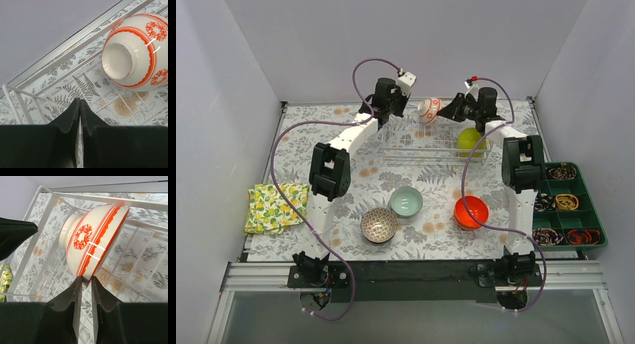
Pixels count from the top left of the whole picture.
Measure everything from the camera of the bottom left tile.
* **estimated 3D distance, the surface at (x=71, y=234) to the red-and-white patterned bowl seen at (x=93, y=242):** 0.04 m
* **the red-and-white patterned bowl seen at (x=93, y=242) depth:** 0.14 m
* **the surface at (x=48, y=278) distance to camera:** 0.43 m
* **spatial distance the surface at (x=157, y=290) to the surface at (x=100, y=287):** 0.14 m
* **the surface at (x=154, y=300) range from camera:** 0.20 m
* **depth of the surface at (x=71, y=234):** 0.17 m
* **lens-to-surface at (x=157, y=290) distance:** 0.20 m
